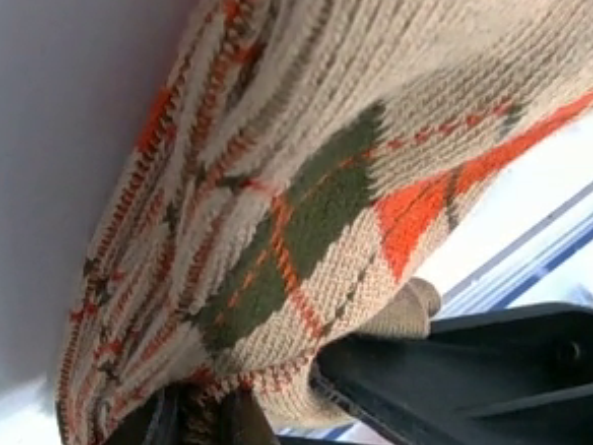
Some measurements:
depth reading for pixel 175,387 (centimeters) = 12.4
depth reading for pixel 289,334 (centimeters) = 12.6
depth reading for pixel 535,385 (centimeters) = 18.2
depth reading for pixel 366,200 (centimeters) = 10.8
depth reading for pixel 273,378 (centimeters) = 13.3
